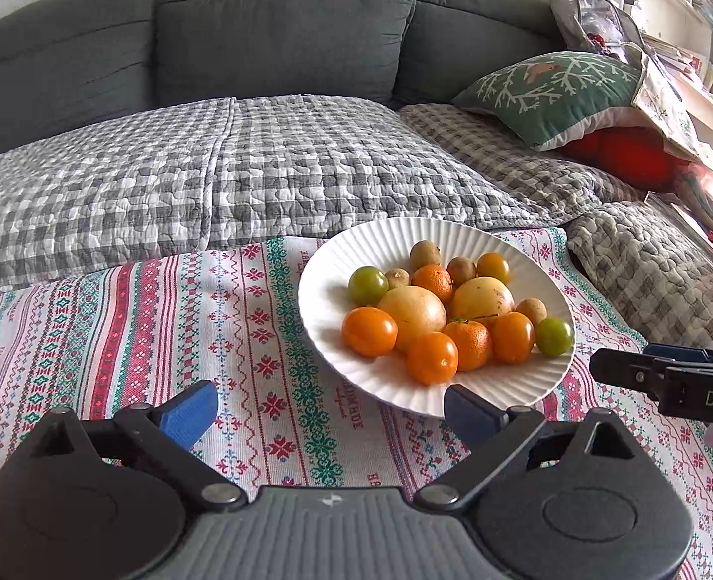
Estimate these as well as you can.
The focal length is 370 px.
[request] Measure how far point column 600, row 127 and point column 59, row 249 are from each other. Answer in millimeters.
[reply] 742 mm
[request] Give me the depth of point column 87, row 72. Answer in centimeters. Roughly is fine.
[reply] 57 cm
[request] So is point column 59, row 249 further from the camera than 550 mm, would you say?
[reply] nope
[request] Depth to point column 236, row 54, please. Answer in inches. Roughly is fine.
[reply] 25 in
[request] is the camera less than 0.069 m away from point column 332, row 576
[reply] yep
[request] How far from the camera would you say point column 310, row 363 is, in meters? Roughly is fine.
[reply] 0.24 m
